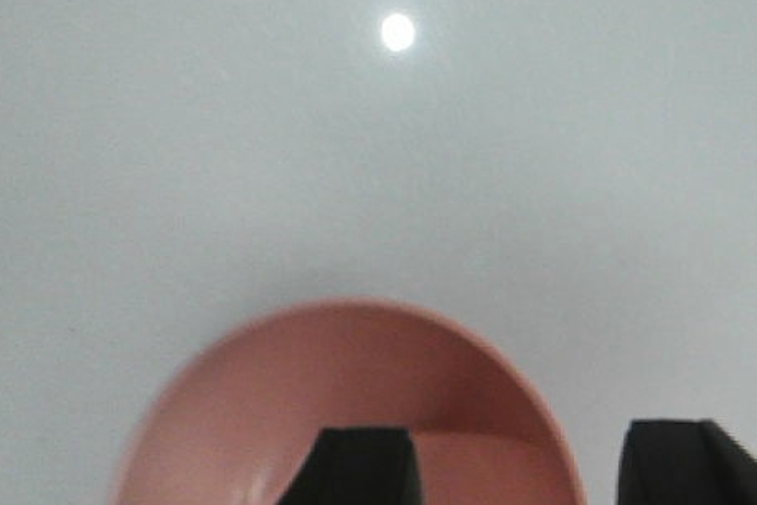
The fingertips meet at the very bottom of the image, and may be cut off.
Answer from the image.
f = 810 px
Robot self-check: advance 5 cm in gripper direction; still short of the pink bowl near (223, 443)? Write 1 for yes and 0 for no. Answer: 1
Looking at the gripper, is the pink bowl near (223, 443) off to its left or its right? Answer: left
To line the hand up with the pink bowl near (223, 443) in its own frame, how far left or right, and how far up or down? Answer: 8.8 cm left, 6.9 cm down
